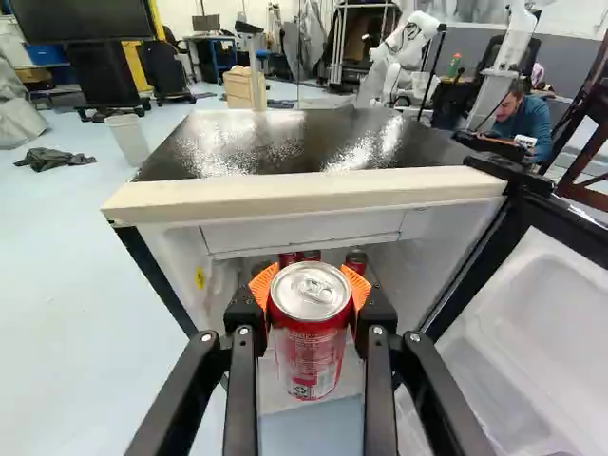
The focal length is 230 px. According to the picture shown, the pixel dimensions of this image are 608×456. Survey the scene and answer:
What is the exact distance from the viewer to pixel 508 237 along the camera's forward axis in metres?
0.29

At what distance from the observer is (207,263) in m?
0.37

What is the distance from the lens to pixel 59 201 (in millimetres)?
1655

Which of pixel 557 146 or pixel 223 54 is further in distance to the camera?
pixel 223 54

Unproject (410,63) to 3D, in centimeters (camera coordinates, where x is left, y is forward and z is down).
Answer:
(-86.2, 197.1, -154.0)

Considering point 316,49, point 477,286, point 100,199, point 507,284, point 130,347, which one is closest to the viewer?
point 507,284

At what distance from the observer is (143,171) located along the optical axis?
0.26 m

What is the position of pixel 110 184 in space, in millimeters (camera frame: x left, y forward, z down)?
(1686, 1861, -442)

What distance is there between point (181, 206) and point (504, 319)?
1.367 ft

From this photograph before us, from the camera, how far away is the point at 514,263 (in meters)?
0.28

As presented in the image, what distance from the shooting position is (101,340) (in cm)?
89.9

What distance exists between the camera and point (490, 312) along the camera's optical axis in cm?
30.7

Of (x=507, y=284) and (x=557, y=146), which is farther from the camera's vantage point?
(x=557, y=146)

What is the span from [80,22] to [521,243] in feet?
14.49

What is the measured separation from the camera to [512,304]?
29.0cm

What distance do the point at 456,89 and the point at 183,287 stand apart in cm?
285.6

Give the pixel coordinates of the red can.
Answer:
(311,337)

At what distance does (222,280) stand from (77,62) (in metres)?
4.53
